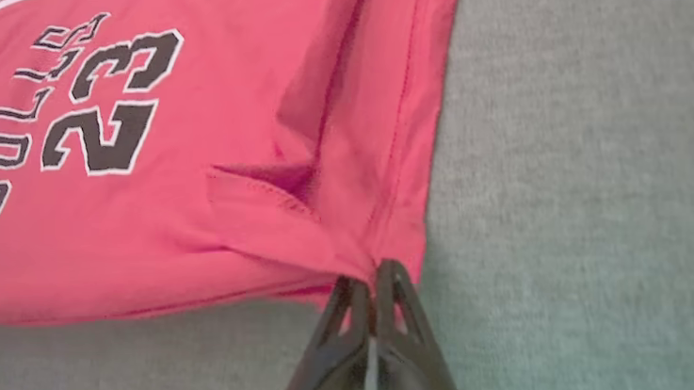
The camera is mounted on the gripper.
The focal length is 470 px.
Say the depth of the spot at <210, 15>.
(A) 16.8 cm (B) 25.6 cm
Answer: (B)
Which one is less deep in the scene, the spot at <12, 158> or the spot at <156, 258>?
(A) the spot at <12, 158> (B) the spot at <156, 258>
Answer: (B)
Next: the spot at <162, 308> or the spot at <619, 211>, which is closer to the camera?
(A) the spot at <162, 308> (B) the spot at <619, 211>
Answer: (B)
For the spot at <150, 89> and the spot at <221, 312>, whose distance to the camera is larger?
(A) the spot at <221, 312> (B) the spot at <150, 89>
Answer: (B)
